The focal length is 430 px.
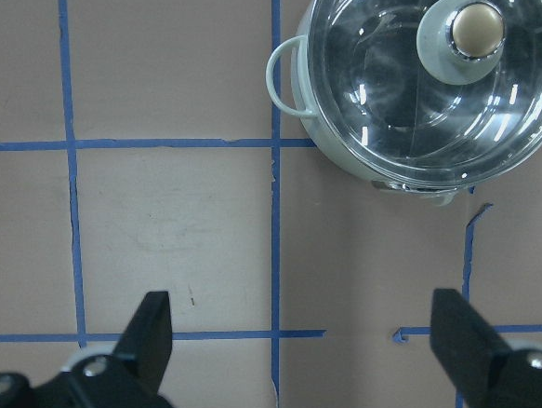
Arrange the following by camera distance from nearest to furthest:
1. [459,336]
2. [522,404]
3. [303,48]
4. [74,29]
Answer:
[522,404]
[459,336]
[303,48]
[74,29]

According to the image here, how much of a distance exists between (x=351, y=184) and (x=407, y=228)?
0.285ft

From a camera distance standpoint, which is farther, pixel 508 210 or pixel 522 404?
pixel 508 210

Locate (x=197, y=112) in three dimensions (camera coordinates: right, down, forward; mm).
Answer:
(-85, -106, 495)

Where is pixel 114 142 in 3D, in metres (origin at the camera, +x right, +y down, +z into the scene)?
(-0.180, -0.071, 0.492)

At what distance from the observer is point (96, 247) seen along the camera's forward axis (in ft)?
1.649

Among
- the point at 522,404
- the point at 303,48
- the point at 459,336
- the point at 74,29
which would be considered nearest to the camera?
the point at 522,404

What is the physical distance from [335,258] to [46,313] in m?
0.349

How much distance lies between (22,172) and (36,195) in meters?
0.030

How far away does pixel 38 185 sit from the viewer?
0.493m

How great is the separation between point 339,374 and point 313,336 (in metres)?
0.057

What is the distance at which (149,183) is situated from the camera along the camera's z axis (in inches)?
19.68

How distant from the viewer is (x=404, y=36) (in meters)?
0.404

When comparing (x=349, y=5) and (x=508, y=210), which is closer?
(x=349, y=5)

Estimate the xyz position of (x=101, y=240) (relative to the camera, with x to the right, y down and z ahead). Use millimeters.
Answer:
(-198, 43, 502)

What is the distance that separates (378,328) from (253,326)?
15.3 centimetres

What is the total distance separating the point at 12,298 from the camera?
502 mm

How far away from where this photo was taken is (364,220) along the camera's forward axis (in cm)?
51.9

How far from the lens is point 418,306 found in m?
0.532

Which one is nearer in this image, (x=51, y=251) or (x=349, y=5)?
(x=349, y=5)

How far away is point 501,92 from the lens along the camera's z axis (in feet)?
1.320

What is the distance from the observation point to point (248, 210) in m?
0.510

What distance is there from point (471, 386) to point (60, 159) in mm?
488
